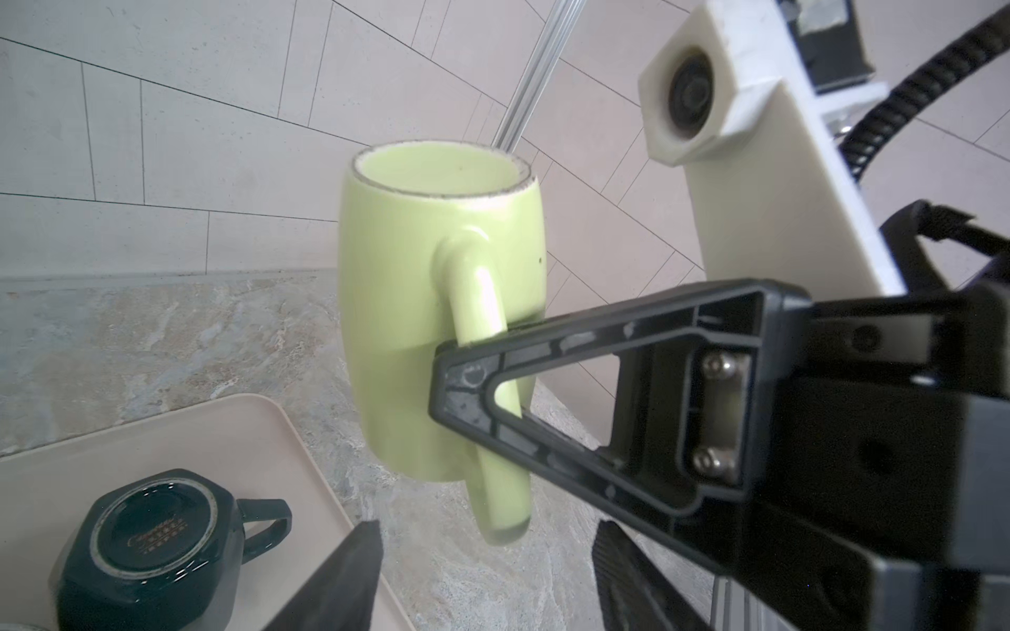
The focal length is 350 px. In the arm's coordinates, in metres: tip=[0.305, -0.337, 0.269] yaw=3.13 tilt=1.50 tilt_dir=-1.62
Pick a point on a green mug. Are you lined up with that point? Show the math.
Green mug: at (437, 328)
Going straight down, the gripper lands at: (491, 530)
Offset right in the image ≈ -0.033 m
Offset up in the image ≈ 0.026 m
Image right, in the arm's axes = (cos(yaw), sin(yaw)) = (cos(3.13), sin(3.13)) = (-1.000, 0.012)
Image up, in the arm's axes = (-sin(yaw), cos(yaw)) = (-0.012, -1.000)
Move = offset right * image right + offset up * image up = -0.033 * (-1.000, 0.012) + 0.026 * (-0.012, -1.000) = (0.033, -0.026) m
New position = tip + move = (0.305, -0.337) + (0.033, -0.026) = (0.338, -0.363) m
Distance to move = sqrt(0.033^2 + (-0.026)^2) = 0.042 m
Lined up (within 0.02 m)? 0.042 >= 0.02, so no
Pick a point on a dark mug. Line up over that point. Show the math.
Dark mug: at (152, 547)
Going straight down, the gripper lands at: (491, 530)
Offset right in the image ≈ -0.108 m
Offset up in the image ≈ 0.038 m (as if seen from straight overhead; perspective puts the point's pixel below the landing spot)
Image right, in the arm's axes = (cos(yaw), sin(yaw)) = (cos(3.13), sin(3.13)) = (-1.000, 0.012)
Image up, in the arm's axes = (-sin(yaw), cos(yaw)) = (-0.012, -1.000)
Move = offset right * image right + offset up * image up = -0.108 * (-1.000, 0.012) + 0.038 * (-0.012, -1.000) = (0.108, -0.039) m
New position = tip + move = (0.305, -0.337) + (0.108, -0.039) = (0.413, -0.376) m
Distance to move = sqrt(0.108^2 + (-0.039)^2) = 0.115 m
Lined up to begin with (within 0.02 m)? 0.115 >= 0.02, so no
